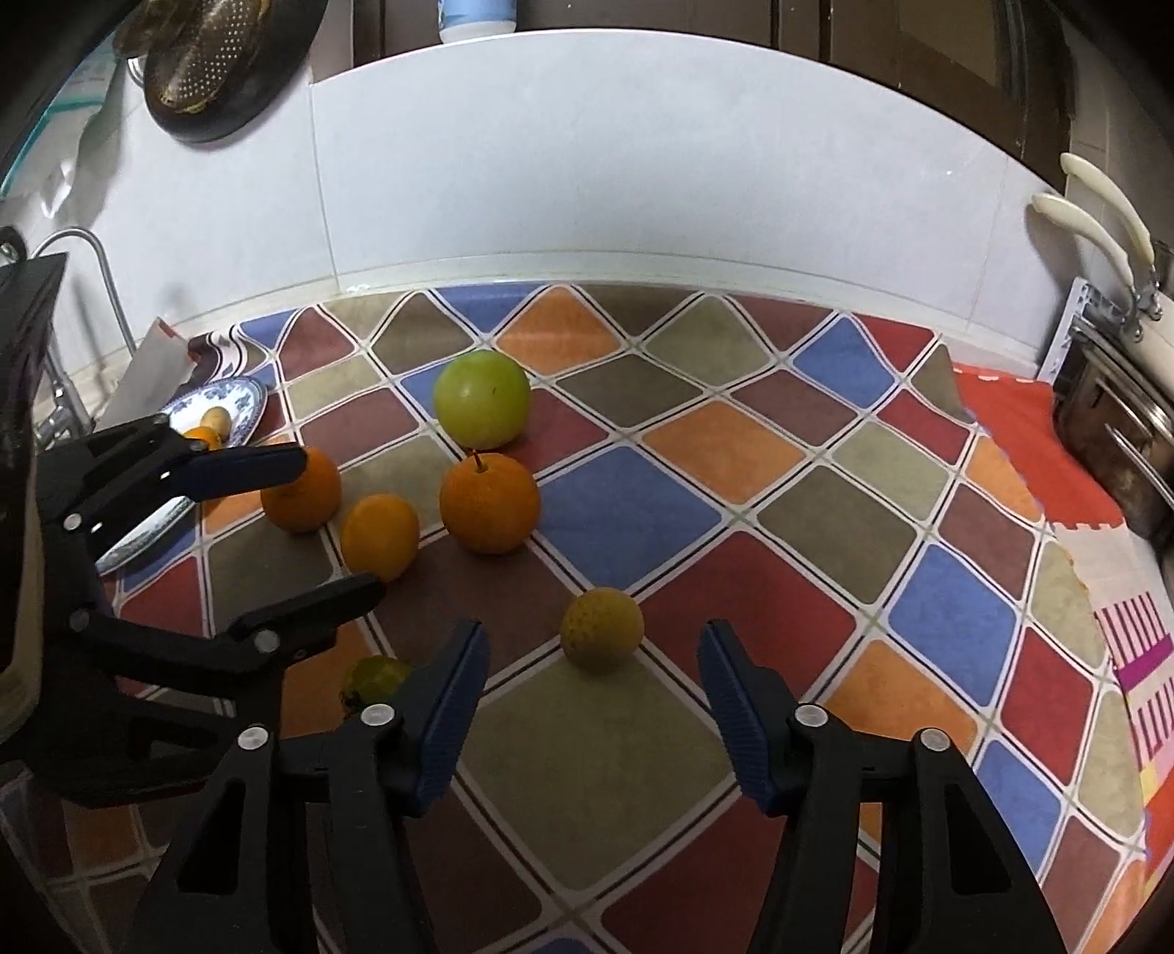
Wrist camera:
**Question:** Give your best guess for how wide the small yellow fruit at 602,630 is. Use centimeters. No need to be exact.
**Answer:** 3 centimeters or so.

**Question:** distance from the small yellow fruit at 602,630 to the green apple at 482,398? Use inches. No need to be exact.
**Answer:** That's roughly 5 inches.

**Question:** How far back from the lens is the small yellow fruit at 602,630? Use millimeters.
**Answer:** It's about 137 millimeters away.

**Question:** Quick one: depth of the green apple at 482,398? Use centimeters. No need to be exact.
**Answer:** I'd say 20 centimeters.

